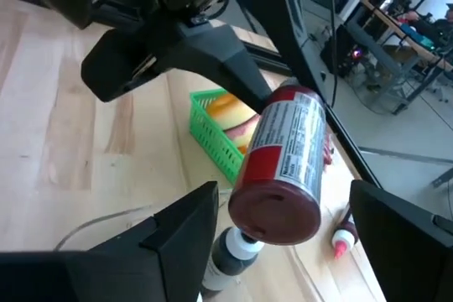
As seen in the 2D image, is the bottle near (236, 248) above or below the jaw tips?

Below.

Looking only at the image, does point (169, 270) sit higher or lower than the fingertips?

Lower.

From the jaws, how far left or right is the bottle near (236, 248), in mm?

left by 32

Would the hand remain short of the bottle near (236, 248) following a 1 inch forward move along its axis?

Yes.

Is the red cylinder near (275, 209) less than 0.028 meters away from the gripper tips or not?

Yes.

